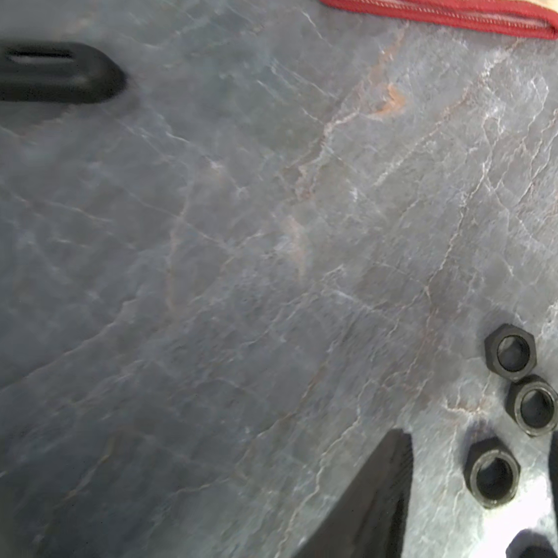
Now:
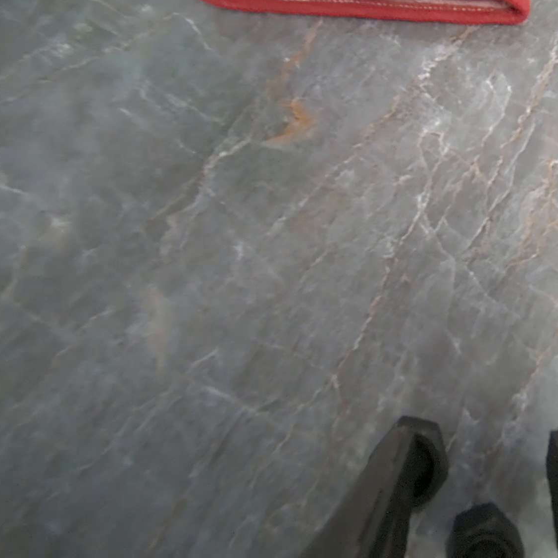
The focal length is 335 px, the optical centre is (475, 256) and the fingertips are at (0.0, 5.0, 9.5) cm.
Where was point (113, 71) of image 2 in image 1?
[249, 50]
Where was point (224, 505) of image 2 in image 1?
[353, 371]
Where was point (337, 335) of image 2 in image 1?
[427, 259]
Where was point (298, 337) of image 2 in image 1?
[400, 259]
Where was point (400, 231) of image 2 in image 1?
[470, 188]
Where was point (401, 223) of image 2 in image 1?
[471, 182]
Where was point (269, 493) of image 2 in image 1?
[384, 364]
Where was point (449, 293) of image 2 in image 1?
[505, 234]
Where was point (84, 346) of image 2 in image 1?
[243, 258]
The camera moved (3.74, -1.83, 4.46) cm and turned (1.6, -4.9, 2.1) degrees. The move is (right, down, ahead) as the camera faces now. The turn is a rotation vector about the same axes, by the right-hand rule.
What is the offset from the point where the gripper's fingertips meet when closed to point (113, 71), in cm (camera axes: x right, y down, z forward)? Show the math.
Same point in image 1: (249, 50)
Lens distortion: small
With the camera's turn undone = (249, 50) rotated by (-1.6, 4.9, -2.1) degrees = (285, 80)
Disparity in x = 285 - 113 = 172 px
Pixels from centre = 285 - 475 = -190 px
Depth = (focal length × move right - pixels from centre × move ahead) / disparity = (335 × 3.74 - (-190) × 4.46) / 172 = (1252.9 - (-847.4)) / 172 = 2100.3 / 172 = 12.2 cm
Right of the camera ≈ -13.3 cm
Down from the camera ≈ -6.3 cm
Offset = (right, down, depth) - fingertips = (-13.3, -6.3, 12.2) - (0.0, 5.0, 9.5) = (-13.3, -11.3, 2.7) cm
Between the fingers? no
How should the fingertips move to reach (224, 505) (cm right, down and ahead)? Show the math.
Same point in image 1: (353, 371)
Lens distortion: small
With the camera's turn undone = (353, 371) rotated by (-1.6, 4.9, -2.1) degrees = (388, 382)
Disparity in x = 388 - 224 = 164 px
Pixels from centre = 388 - 475 = -87 px
Depth = (focal length × move right - pixels from centre × move ahead) / disparity = (335 × 3.74 - (-87) × 4.46) / 164 = (1252.9 - (-388.02)) / 164 = 1640.92 / 164 = 10.0 cm
Right of the camera ≈ -7.5 cm
Down from the camera ≈ 7.0 cm
Offset = (right, down, depth) - fingertips = (-7.5, 7.0, 10.0) - (0.0, 5.0, 9.5) = (-7.5, 2.0, 0.5) cm
Between the fingers? no
